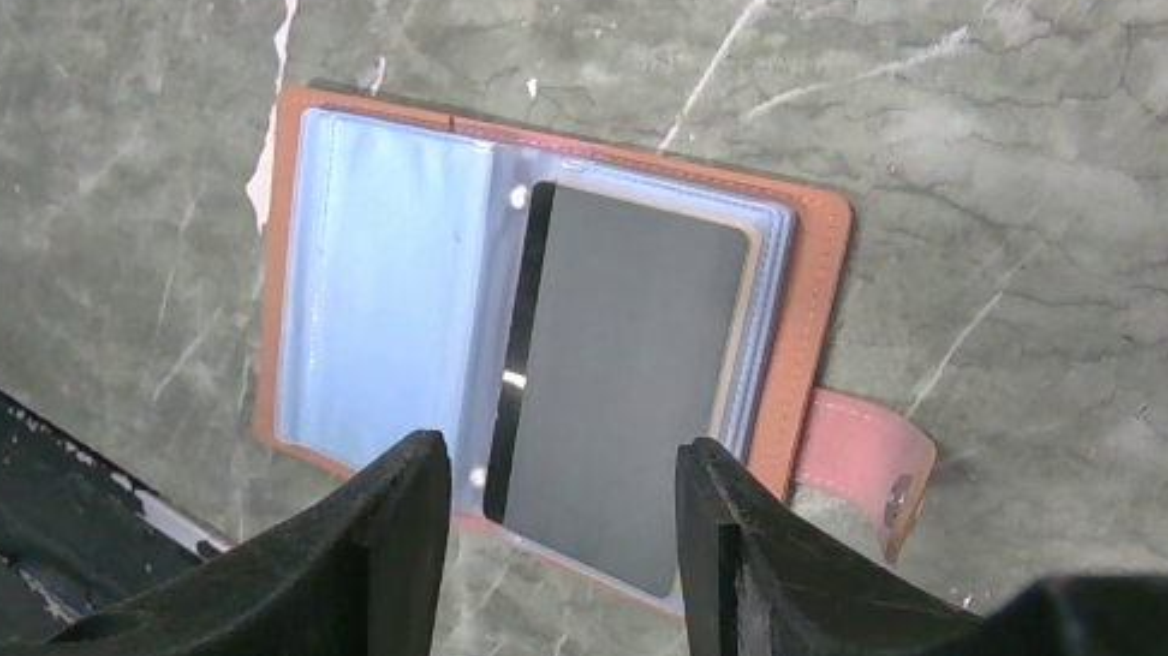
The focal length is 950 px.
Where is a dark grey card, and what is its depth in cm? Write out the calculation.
Position in the image: (640, 279)
Edges: (576, 561), (654, 209)
Size in the image = sqrt((654 - 576)^2 + (561 - 209)^2) = 361 px
Real size: about 8.5 cm
Depth = focal length * real size / size in the image = 950 * 8.5 / 361 = 22.4 cm
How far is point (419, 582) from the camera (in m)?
0.143
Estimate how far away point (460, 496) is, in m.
0.244
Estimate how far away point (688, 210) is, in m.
0.201
